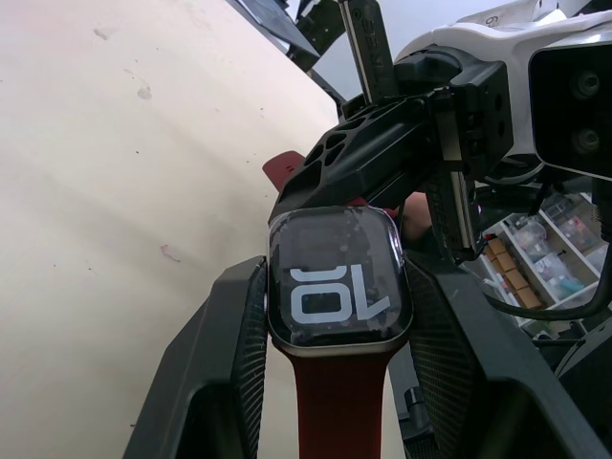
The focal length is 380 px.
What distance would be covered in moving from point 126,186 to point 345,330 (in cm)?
13.7

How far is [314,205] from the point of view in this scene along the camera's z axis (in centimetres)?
10.6

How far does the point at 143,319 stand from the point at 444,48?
15.5 cm

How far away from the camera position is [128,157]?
186mm

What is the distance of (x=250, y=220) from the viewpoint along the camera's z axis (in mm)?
223

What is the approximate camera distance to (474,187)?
15.5cm

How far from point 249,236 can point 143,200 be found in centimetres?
6.0

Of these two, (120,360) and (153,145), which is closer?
(120,360)

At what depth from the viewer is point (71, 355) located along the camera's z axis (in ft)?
0.37

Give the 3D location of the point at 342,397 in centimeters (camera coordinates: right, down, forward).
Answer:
(0.9, 3.8, 8.6)

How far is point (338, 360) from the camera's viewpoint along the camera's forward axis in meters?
0.08

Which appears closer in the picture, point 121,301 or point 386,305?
point 386,305

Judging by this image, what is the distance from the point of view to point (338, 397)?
0.281 feet

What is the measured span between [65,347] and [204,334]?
76mm

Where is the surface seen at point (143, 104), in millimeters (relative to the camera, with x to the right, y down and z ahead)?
(-95, -75, 222)

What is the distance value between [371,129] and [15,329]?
0.12m

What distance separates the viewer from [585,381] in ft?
0.71

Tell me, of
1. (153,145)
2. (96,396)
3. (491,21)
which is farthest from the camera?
(153,145)

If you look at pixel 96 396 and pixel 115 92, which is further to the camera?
pixel 115 92

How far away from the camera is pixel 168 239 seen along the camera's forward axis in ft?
0.56

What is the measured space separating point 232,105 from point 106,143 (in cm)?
14.0

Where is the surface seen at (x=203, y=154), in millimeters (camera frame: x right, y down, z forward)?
(-62, -47, 232)

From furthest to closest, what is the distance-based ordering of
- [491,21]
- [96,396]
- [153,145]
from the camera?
1. [153,145]
2. [491,21]
3. [96,396]
